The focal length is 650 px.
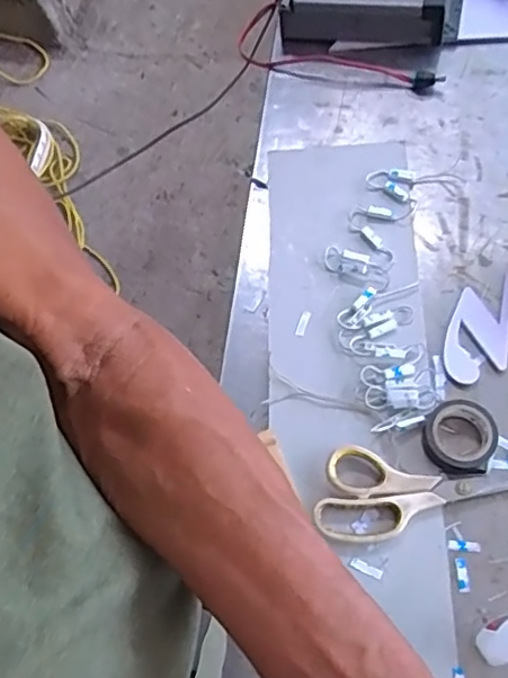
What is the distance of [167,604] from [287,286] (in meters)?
0.370

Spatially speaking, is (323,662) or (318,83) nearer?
(323,662)

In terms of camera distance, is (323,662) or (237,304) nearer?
(323,662)

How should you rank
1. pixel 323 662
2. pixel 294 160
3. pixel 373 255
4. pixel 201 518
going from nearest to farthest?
pixel 323 662, pixel 201 518, pixel 373 255, pixel 294 160

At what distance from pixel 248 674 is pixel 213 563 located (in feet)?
0.792

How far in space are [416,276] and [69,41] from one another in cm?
165.9

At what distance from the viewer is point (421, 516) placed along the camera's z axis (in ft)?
1.642

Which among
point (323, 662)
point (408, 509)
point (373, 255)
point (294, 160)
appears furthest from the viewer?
point (294, 160)

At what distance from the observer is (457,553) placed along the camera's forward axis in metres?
0.491

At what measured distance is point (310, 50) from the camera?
2.506 feet

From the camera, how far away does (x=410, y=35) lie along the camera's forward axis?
2.374 feet

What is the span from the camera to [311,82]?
29.08 inches

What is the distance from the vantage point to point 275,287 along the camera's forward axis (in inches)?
24.68

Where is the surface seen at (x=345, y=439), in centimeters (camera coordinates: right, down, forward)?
(7.7, 8.5, 54.0)

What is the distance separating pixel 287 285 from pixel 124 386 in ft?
1.108

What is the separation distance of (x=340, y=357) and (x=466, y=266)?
15.3 cm

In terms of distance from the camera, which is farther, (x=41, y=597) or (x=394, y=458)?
(x=394, y=458)

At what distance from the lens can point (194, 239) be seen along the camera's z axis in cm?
163.3

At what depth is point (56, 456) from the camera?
288 millimetres

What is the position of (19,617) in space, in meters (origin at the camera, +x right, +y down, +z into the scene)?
(-0.096, 0.114, 0.261)

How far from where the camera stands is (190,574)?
29.3 centimetres

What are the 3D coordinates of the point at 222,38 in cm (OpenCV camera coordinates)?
(-8.2, -79.5, 182.6)

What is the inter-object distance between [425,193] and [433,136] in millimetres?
74
